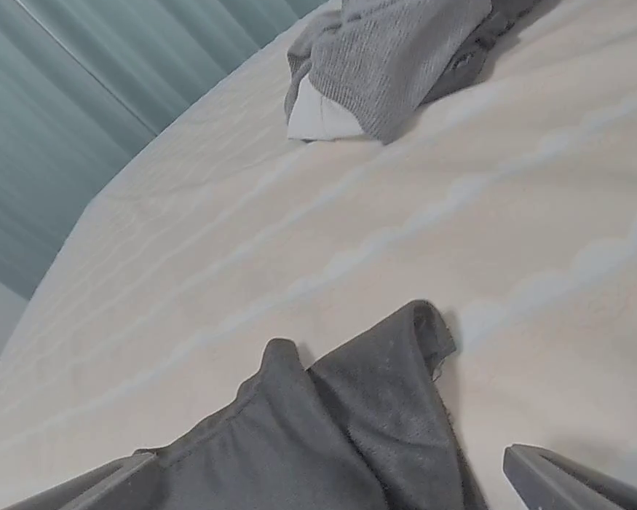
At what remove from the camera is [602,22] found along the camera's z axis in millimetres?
212

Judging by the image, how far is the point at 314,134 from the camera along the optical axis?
0.32 metres

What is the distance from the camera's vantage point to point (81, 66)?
1.34 meters

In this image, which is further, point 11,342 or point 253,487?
point 11,342

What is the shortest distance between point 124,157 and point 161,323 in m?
1.62

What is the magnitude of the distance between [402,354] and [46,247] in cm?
242.2

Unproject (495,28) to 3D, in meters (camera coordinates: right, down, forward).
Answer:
(0.138, -0.178, 0.255)

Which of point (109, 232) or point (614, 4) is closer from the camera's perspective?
point (614, 4)

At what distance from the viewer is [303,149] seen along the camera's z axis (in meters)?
0.34

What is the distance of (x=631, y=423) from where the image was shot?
9.1cm

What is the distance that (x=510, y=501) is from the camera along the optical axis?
10.0 cm

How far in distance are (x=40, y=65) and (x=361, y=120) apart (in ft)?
5.78

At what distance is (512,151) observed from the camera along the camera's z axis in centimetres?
19.3

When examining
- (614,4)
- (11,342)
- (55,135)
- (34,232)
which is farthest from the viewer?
(34,232)

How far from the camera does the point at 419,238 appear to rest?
197 millimetres

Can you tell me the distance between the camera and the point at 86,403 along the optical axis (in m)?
0.33

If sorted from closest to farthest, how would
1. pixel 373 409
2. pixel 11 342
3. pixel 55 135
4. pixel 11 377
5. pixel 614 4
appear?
1. pixel 373 409
2. pixel 614 4
3. pixel 11 377
4. pixel 11 342
5. pixel 55 135

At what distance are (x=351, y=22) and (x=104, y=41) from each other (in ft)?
5.08

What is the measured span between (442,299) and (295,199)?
0.551 ft

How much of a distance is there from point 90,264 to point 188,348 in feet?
1.78

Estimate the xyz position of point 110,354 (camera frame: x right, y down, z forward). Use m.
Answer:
(-0.217, 0.102, 0.355)

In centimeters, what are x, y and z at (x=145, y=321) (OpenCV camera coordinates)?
(-16.7, 6.4, 34.3)

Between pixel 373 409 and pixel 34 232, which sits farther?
pixel 34 232
